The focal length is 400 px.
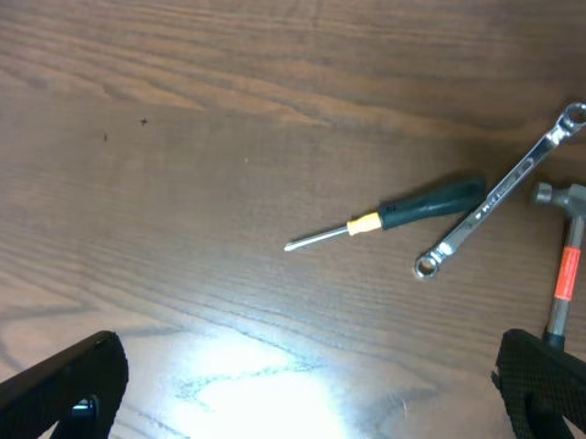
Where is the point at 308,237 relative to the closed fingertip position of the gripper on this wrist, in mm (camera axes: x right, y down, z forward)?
(9, -21, 209)

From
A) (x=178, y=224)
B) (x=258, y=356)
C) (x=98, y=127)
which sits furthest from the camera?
(x=98, y=127)

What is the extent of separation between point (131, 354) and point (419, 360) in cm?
22.3

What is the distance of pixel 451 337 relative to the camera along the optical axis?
276 mm

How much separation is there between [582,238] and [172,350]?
312 mm

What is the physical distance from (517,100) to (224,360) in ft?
0.965

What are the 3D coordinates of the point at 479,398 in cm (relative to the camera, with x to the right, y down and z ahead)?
(12.8, 12.3, 26.7)

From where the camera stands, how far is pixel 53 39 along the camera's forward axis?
374 millimetres

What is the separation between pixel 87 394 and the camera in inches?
3.21

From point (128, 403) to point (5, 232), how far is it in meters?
0.189

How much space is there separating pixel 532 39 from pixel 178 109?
285mm

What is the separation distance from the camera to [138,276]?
327 mm

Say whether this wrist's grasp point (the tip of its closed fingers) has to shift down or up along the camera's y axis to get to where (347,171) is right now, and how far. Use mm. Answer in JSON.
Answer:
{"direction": "up", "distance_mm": 72}

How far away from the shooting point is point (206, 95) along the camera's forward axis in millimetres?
335

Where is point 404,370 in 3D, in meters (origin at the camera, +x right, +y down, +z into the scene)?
(0.079, 0.107, 0.279)

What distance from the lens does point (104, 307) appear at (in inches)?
12.99

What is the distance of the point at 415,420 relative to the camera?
0.273 meters

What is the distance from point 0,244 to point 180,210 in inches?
6.82

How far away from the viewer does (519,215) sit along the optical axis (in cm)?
27.7

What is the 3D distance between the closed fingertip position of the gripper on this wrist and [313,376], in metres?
0.212

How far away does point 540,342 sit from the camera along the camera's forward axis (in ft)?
0.271

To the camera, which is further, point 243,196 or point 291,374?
point 243,196

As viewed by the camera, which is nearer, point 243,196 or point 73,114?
point 243,196

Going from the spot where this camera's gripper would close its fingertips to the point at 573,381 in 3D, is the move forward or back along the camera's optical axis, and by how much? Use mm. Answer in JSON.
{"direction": "back", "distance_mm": 27}

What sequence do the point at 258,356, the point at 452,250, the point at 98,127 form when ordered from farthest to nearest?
the point at 98,127
the point at 258,356
the point at 452,250

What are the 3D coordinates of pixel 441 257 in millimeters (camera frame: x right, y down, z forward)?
(106, 27, 279)

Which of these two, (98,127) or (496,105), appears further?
(98,127)
